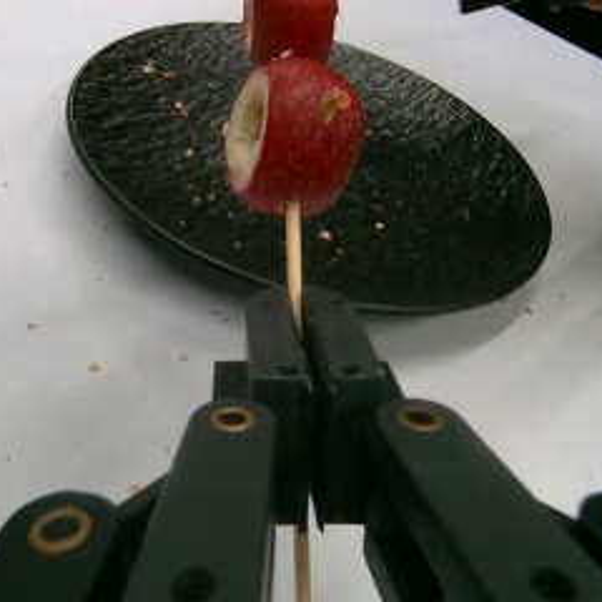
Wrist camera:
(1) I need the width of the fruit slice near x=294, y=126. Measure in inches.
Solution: 1.0
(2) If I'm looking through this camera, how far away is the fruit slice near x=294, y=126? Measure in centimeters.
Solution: 9.6
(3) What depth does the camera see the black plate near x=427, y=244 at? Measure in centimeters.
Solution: 21.5
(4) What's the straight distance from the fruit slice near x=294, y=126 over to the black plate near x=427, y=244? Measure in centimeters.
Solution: 13.6
